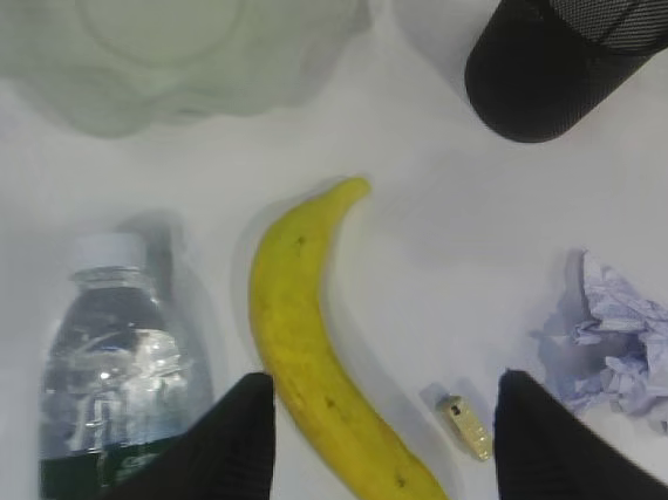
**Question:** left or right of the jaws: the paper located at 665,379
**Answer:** right

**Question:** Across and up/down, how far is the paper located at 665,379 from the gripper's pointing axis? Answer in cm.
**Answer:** 14.0 cm to the right; 8.5 cm down

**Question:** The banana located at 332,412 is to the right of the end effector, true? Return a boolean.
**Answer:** false

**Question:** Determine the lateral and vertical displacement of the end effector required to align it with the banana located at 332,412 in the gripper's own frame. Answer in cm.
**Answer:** 2.3 cm to the left; 8.5 cm down

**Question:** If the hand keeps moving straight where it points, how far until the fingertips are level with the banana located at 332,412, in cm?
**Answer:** 11.9 cm

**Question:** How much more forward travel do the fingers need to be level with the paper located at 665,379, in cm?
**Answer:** 14.8 cm

